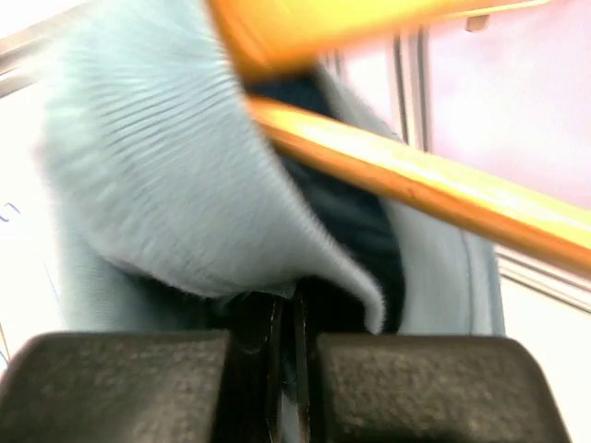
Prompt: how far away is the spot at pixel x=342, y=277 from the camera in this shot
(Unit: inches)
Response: 3.2 in from the camera.

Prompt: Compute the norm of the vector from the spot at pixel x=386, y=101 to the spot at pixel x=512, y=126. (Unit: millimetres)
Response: About 182 mm, straight-line.

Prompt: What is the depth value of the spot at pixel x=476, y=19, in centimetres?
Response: Estimated at 42.0 cm.

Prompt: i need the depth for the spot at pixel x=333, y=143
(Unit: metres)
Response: Somewhere near 0.073 m.

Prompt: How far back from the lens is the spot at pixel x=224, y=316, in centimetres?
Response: Roughly 9.0 cm.

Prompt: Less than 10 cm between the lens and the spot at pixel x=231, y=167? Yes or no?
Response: Yes.

